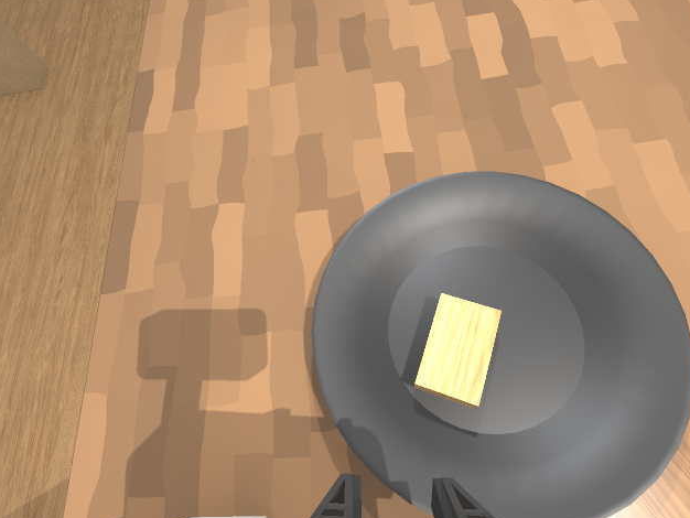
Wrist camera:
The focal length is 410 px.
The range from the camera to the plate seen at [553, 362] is 20.1 centimetres.
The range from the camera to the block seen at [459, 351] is 19.2 centimetres.
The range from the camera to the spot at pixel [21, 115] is 131.1 centimetres.
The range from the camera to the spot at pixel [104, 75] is 133.4 centimetres.
